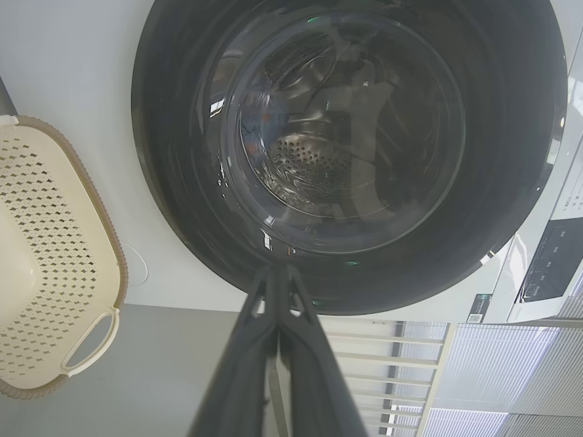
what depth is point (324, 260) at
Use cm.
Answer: 44.8 cm
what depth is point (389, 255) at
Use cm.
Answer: 43.0 cm
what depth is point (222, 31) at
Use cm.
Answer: 31.5 cm
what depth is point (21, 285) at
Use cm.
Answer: 43.9 cm
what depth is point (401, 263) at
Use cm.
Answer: 42.6 cm
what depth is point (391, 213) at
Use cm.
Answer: 42.3 cm
